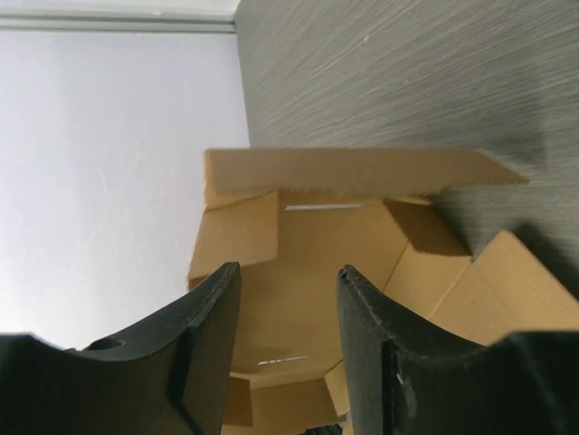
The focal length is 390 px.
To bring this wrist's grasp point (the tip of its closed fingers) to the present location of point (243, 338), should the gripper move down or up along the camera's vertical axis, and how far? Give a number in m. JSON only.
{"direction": "down", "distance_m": 0.106}

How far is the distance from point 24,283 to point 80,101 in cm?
37.3

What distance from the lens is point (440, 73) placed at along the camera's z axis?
0.286m

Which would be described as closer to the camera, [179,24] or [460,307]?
[460,307]

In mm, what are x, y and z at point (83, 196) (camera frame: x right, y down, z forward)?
(-414, -43, 790)

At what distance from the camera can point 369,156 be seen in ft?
0.749

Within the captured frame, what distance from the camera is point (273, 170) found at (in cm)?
20.9

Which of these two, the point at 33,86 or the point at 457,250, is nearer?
the point at 457,250

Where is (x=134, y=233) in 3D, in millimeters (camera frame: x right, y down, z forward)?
(-327, 34, 827)

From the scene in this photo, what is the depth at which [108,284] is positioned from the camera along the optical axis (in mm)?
815

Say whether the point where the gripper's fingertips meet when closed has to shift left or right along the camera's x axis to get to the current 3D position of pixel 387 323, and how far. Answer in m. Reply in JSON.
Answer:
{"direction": "right", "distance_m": 0.023}

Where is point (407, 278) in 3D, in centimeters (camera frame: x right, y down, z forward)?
(10.9, 5.6, 35.8)

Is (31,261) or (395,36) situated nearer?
(395,36)

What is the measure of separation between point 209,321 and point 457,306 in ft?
0.860

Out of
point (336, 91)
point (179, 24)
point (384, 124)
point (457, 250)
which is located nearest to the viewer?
point (457, 250)

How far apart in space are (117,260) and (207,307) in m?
0.802

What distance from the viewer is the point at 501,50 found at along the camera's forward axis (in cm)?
23.6

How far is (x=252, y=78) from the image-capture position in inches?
28.45

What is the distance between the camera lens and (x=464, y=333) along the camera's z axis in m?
0.299

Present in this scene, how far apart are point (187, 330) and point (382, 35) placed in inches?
13.28

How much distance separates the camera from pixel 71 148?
2.548ft

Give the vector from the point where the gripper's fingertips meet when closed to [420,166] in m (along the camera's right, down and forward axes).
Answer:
(0.076, -0.049, 0.074)

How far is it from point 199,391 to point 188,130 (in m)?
0.827

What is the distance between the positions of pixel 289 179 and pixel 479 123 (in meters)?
0.145

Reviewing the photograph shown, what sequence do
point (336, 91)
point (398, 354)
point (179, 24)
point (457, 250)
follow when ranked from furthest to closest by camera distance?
point (179, 24)
point (336, 91)
point (457, 250)
point (398, 354)

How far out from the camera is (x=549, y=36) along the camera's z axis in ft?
0.680

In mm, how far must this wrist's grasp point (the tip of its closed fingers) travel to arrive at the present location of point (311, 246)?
172
